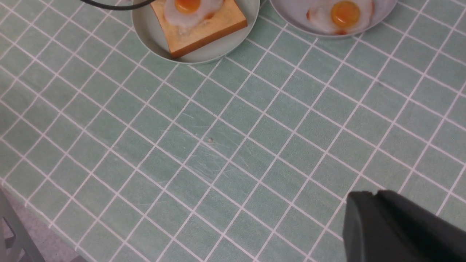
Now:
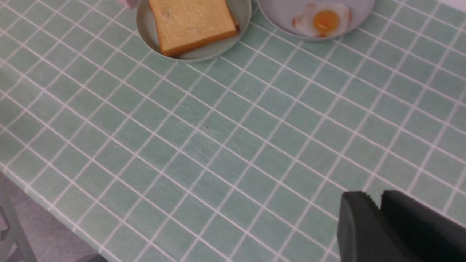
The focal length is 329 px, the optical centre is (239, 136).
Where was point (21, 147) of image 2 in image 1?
[18, 159]
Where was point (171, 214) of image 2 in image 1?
[174, 236]
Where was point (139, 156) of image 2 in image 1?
[141, 171]
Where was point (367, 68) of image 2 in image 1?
[391, 70]
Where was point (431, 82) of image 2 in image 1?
[465, 88]
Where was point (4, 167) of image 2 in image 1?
[2, 180]
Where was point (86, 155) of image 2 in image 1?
[85, 168]
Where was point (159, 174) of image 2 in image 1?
[162, 191]
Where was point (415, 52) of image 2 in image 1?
[447, 51]
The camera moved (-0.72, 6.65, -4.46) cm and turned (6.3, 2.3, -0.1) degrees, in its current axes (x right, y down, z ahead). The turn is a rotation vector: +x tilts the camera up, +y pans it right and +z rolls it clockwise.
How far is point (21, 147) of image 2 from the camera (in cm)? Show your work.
Match in image 1: (18, 159)
Lens distortion: small
Corrected for the turn = (18, 159) rotated by (-6.3, -2.3, 0.1) degrees = (-5, 197)
Parallax in y = 197 − 147 = 50 px
Pixels from centre = 197 − 136 = 61 px
Depth = (focal length × move down − pixels from centre × move ahead) / parallax = (329 × 6.65 − 61 × (-4.46)) / 50 = (2187.85 − (-272.06)) / 50 = 2459.91 / 50 = 49.2 cm
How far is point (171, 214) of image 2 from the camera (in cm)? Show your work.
Match in image 1: (174, 236)
Lens distortion: small
Corrected for the turn = (174, 236) rotated by (-6.3, -2.3, 0.1) degrees = (157, 278)
Parallax in y = 278 − 214 = 64 px
Pixels from centre = 278 − 136 = 142 px
Depth = (focal length × move down − pixels from centre × move ahead) / parallax = (329 × 6.65 − 142 × (-4.46)) / 64 = (2187.85 − (-633.32)) / 64 = 2821.17 / 64 = 44.1 cm
